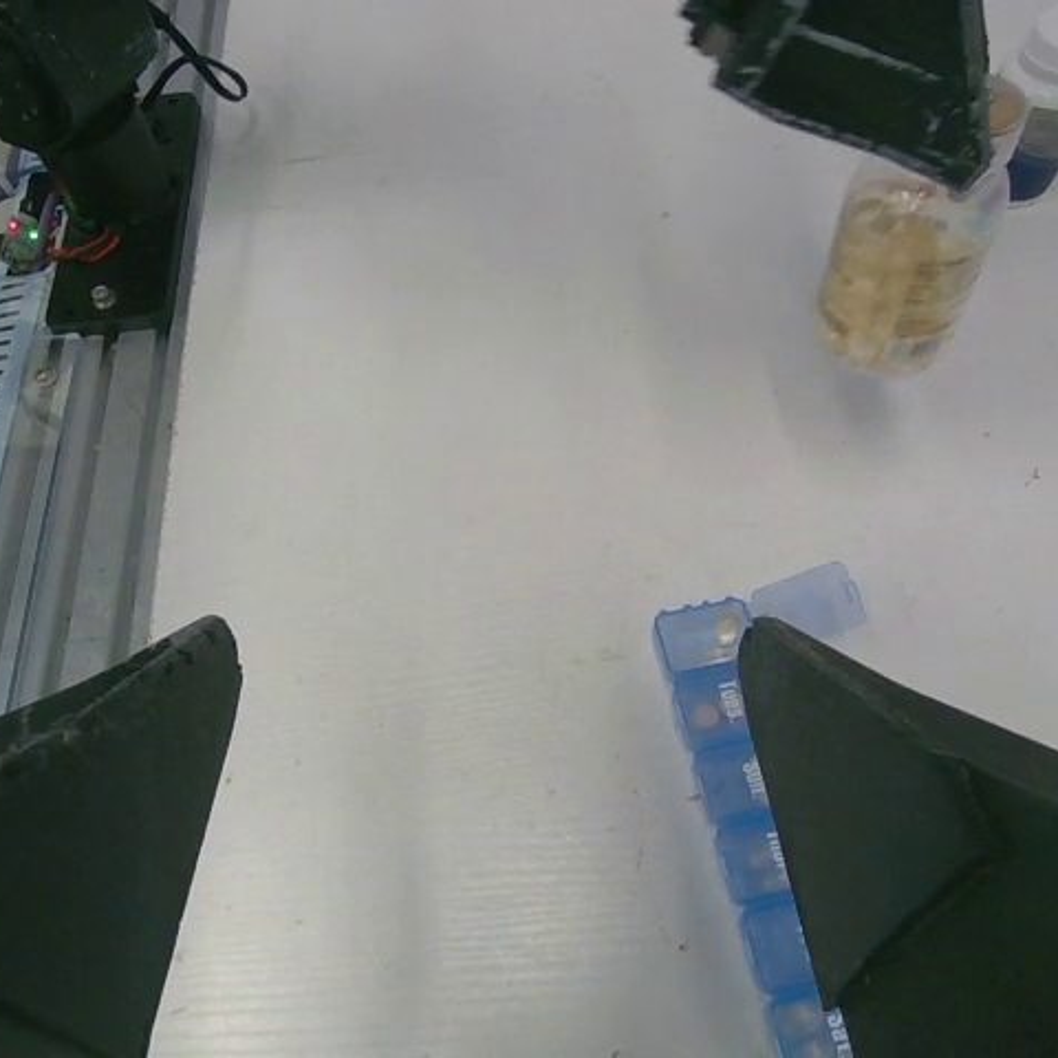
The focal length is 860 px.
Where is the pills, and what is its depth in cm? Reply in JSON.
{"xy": [887, 287], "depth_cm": 30.2}
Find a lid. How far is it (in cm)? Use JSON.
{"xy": [810, 596], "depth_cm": 33.9}
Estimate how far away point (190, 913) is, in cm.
32.6
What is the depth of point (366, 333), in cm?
45.7
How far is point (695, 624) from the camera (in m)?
0.34
